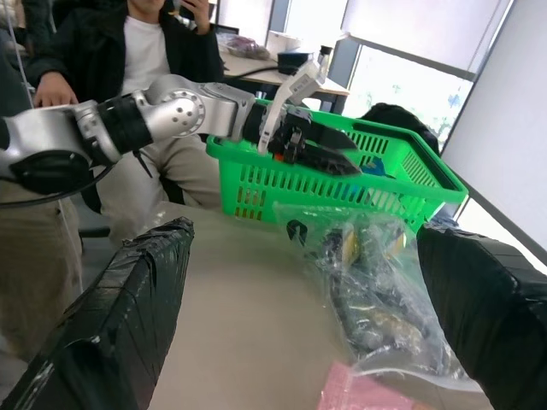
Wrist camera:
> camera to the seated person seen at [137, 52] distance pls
It's about 117.6 centimetres away.
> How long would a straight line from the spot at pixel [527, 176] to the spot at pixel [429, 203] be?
I get 45.3 centimetres.
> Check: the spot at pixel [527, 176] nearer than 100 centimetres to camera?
yes
